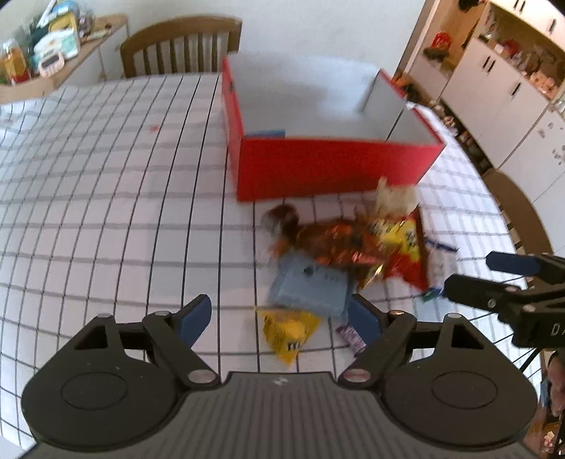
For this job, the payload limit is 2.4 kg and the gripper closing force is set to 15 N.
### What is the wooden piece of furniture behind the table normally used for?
A chair is normally used for sitting on.

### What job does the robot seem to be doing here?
Probably packing small packets into a box.

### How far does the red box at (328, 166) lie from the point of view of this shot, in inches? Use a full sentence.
The red box at (328, 166) sits 11.3 inches from the camera.

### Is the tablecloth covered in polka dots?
No, it has a checked grid pattern.

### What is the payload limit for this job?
2.4 kg

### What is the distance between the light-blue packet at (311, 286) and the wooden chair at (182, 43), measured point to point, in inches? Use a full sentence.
The actual distance between the light-blue packet at (311, 286) and the wooden chair at (182, 43) is close to 37.7 inches.

